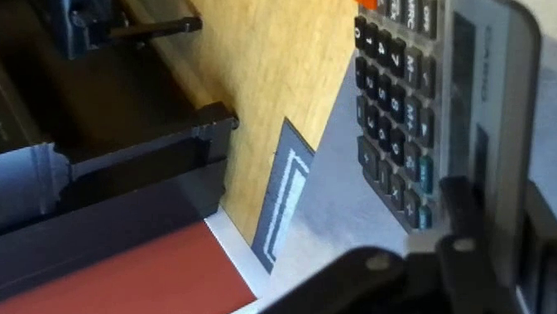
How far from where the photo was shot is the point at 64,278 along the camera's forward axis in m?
2.70

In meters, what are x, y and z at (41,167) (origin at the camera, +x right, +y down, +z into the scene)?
(-0.740, 0.034, 2.093)

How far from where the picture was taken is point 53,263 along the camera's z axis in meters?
2.55

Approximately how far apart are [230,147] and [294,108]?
1.932 ft

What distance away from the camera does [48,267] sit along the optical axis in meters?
2.56

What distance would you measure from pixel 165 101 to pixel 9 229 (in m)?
0.75

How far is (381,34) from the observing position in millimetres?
202

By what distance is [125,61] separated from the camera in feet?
8.91

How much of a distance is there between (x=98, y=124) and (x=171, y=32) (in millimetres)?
455

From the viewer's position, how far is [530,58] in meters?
0.12

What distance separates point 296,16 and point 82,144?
1.03 m

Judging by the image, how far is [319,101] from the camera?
6.191 ft

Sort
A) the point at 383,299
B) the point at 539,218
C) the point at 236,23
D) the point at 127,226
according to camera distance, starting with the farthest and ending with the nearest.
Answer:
1. the point at 127,226
2. the point at 236,23
3. the point at 539,218
4. the point at 383,299

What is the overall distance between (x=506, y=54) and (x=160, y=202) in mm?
2521

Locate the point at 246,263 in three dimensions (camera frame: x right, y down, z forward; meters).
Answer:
(-0.134, 0.466, 2.736)

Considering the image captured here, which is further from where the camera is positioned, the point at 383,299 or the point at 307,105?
the point at 307,105

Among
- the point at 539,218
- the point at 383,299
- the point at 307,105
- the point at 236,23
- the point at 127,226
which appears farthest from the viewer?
the point at 127,226

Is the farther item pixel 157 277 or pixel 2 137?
pixel 157 277

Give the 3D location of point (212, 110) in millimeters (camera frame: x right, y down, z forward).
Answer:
(-248, -180, 2434)

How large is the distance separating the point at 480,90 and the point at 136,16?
2.92 metres

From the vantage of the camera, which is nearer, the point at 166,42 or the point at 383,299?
the point at 383,299

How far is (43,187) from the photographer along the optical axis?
2.17 m

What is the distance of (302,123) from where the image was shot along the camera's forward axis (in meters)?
2.02
